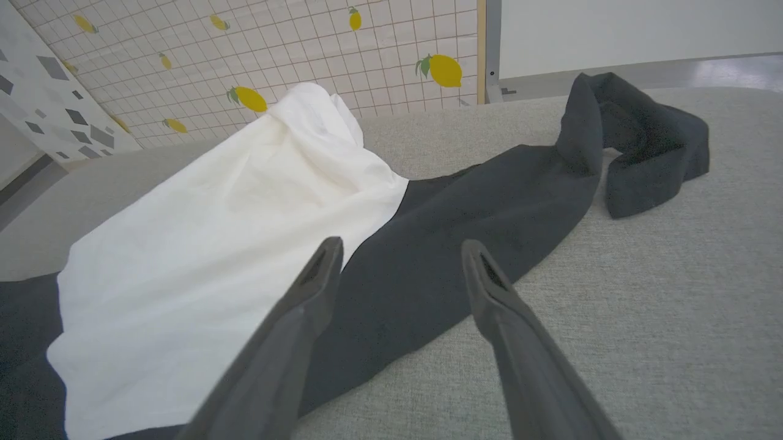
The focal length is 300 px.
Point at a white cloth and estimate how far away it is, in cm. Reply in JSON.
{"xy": [175, 278], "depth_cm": 23.1}
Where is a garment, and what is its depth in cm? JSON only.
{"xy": [512, 203], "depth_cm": 22.6}
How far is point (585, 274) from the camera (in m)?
0.19
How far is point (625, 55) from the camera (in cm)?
85.3
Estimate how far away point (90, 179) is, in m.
0.44
